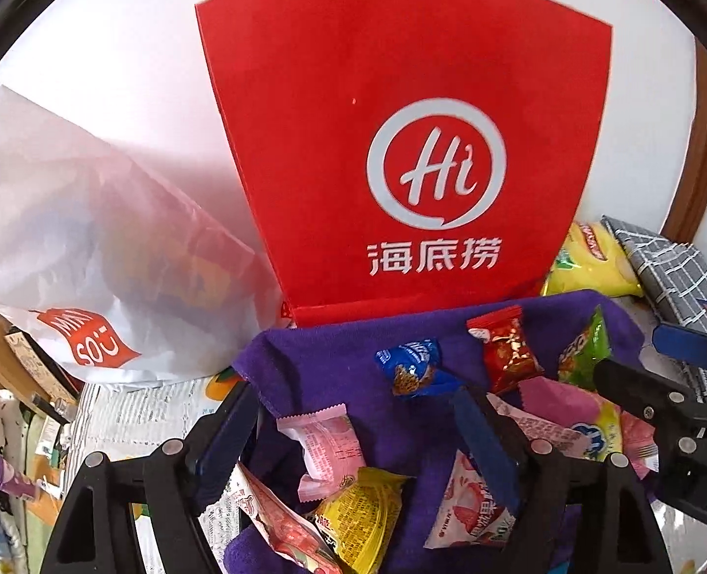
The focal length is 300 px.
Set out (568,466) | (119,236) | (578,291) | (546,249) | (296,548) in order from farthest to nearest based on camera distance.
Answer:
(578,291) → (546,249) → (119,236) → (296,548) → (568,466)

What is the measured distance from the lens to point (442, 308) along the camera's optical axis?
0.238 metres

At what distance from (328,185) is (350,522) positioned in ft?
0.604

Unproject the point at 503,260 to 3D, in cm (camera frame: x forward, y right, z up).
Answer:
(20.5, 11.2, 2.1)

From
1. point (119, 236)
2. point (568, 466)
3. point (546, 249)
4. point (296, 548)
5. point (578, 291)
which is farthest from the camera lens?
point (578, 291)

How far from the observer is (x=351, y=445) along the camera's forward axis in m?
0.178

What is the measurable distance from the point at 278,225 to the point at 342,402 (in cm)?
13.9

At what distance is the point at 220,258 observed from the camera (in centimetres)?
22.0

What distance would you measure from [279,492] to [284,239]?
0.551 feet

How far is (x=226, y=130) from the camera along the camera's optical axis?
0.438 ft

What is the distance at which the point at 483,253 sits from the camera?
201mm

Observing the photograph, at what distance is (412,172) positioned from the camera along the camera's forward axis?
16.0 cm

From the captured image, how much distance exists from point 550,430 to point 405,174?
17.2cm

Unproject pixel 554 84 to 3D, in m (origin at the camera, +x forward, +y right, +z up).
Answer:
(0.112, 0.112, 0.117)

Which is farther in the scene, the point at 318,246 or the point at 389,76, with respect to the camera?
the point at 318,246

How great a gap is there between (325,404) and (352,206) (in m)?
0.148

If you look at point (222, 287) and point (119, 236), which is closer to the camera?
point (119, 236)

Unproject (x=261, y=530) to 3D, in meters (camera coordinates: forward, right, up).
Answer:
(0.119, -0.051, -0.132)

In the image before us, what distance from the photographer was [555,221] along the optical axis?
18.0 cm

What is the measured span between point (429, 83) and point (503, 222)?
0.344ft

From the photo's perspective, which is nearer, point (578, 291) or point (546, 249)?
point (546, 249)

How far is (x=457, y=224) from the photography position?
7.26 inches

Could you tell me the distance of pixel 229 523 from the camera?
0.511 ft
